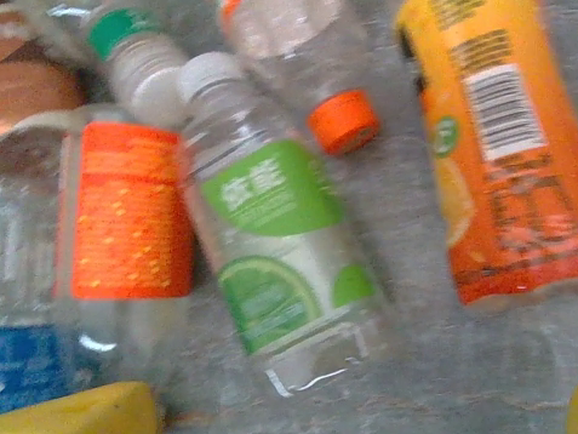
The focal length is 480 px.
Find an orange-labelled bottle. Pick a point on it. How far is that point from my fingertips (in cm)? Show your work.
Where the fingertips would meet: at (360, 404), depth ≈ 9.3 cm
Orange-labelled bottle: at (511, 146), depth ≈ 16.1 cm
Forward = object depth − fingertip depth = 16.1 − 9.3 = 6.8 cm
Right of the fingertips ≈ 5.2 cm
Down from the fingertips ≈ -6.2 cm
Total distance = √(forward² + right² + down²) = √(6.8² + 5.2² + (-6.2)²) = 10.6 cm
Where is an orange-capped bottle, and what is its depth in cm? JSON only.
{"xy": [287, 24], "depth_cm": 20.7}
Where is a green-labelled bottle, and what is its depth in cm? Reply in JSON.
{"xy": [281, 255], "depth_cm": 17.9}
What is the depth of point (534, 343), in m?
0.205
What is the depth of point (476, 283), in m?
0.164
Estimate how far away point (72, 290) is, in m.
0.197
